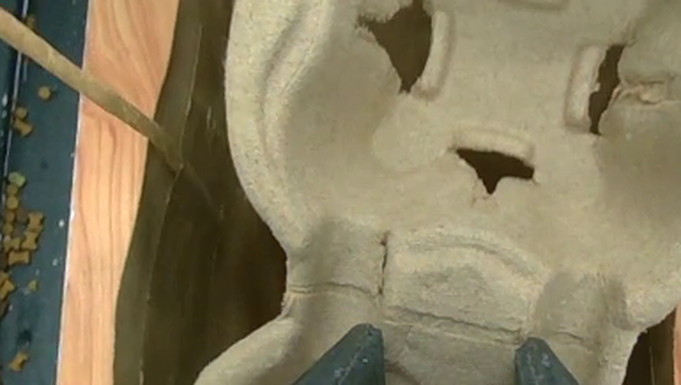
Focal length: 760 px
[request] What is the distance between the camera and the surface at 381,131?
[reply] 171 millimetres
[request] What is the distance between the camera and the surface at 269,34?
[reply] 141 millimetres
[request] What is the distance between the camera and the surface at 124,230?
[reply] 431 millimetres
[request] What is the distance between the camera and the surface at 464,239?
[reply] 143 millimetres
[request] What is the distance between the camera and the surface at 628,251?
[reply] 142 millimetres
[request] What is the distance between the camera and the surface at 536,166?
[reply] 168 millimetres
